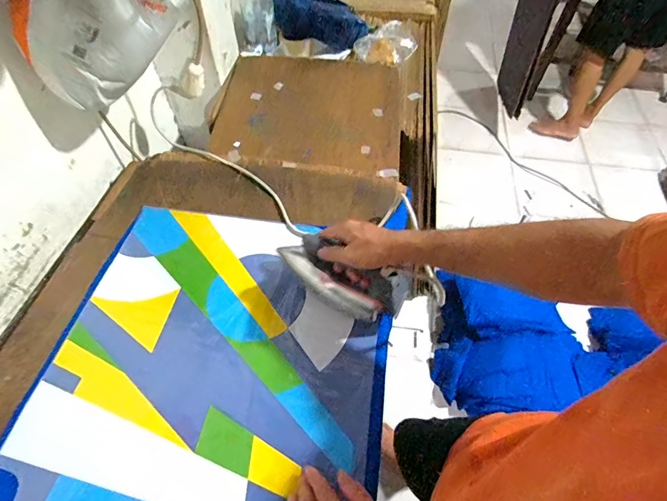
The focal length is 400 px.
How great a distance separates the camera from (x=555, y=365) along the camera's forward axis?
125.1 cm

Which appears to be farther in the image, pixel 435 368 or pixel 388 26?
pixel 435 368

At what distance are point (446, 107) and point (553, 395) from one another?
1743 mm

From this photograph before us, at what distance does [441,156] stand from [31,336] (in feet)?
6.214

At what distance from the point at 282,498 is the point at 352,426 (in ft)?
0.425

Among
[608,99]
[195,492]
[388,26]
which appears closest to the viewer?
[195,492]

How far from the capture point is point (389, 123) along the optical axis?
3.287ft

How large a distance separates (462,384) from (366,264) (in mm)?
992

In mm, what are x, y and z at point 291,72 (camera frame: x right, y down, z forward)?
(-113, -481, 1068)

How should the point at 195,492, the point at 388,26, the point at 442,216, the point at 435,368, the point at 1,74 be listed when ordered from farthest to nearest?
the point at 442,216, the point at 435,368, the point at 388,26, the point at 1,74, the point at 195,492

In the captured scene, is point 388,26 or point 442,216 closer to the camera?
point 388,26

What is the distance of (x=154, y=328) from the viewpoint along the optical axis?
0.664 m

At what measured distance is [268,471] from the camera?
1.741 feet

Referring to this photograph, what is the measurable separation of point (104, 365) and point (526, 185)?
1970mm

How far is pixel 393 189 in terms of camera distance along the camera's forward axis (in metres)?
0.832

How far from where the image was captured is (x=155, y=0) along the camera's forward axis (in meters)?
0.606

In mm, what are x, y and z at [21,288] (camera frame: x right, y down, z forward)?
(-586, 72, 744)

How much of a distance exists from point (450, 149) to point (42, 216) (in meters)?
1.847

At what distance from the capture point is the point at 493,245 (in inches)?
17.59

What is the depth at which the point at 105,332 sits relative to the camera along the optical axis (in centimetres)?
65.3

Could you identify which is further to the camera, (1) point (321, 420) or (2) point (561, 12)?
(2) point (561, 12)

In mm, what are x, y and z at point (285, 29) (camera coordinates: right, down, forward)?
(-141, -644, 1158)

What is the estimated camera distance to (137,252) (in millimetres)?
749
